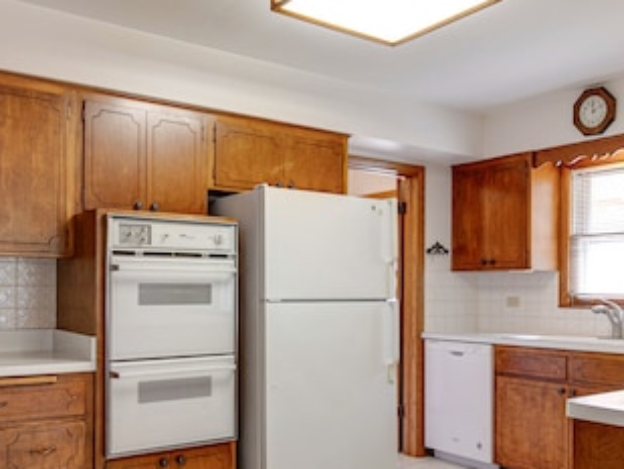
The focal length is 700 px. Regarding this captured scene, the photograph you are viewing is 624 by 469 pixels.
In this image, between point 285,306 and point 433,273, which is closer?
point 285,306

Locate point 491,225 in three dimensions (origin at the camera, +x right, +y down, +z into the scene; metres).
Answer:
(1.28, -0.06, 4.91)

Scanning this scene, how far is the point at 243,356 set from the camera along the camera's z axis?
3571 millimetres

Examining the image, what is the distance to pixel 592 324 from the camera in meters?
4.47

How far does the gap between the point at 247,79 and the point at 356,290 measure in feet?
4.30

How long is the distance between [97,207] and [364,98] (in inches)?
72.4

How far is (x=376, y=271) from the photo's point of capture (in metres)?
3.83

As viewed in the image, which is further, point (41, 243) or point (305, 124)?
point (305, 124)

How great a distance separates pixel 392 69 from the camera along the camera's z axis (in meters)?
4.13

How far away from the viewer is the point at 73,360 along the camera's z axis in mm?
3167

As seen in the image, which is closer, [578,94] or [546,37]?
[546,37]

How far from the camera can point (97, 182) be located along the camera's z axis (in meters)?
3.44

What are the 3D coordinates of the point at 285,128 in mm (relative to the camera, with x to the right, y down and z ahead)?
(-144, -599, 4062)

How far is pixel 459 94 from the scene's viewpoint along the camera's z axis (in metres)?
4.59

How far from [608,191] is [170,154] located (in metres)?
2.82

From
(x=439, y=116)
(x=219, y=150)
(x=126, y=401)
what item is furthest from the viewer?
(x=439, y=116)

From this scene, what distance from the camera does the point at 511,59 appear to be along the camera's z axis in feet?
12.9

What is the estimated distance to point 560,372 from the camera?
13.1 feet

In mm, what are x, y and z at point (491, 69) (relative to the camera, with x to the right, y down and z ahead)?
(1054, -952, 4095)

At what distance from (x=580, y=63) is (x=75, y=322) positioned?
306 centimetres

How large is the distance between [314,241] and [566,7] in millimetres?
1621

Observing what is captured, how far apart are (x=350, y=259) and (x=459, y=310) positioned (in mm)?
1828

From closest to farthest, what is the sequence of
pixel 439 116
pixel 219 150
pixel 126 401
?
pixel 126 401 < pixel 219 150 < pixel 439 116
